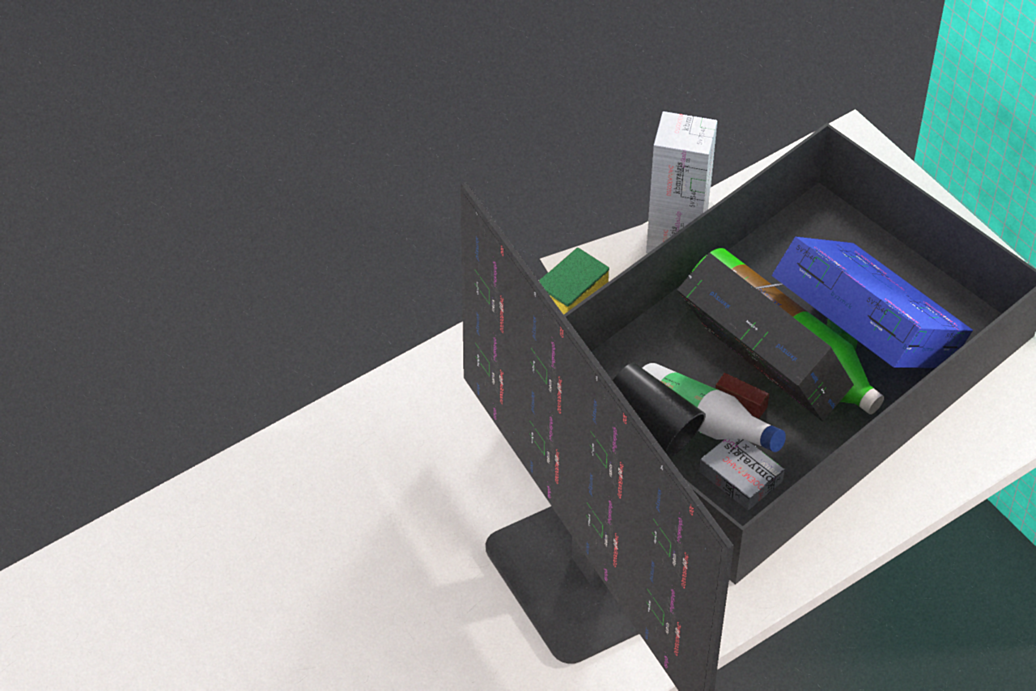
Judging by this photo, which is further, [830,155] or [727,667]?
[727,667]

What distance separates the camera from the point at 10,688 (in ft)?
9.855

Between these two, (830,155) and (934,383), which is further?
(830,155)

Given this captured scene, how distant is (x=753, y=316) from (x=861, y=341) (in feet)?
0.637

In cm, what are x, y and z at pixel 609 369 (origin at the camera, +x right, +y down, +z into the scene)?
(12.4, 3.2, 332.6)

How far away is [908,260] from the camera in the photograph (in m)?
3.454

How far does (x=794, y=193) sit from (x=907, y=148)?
1.248 meters

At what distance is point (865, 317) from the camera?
3205 millimetres

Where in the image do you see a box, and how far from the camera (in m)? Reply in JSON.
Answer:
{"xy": [679, 175], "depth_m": 3.326}

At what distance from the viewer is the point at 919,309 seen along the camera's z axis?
3.256 m

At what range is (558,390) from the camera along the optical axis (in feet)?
9.480

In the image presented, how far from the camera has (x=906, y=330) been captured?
3.173 metres

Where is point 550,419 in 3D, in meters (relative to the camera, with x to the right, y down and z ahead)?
(0.040, 0.089, 2.957)

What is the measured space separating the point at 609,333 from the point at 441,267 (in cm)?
118.2

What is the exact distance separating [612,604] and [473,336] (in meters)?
0.382

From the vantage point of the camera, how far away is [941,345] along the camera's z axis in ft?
10.689

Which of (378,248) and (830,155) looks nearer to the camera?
(830,155)

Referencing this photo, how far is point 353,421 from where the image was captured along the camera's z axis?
10.724ft
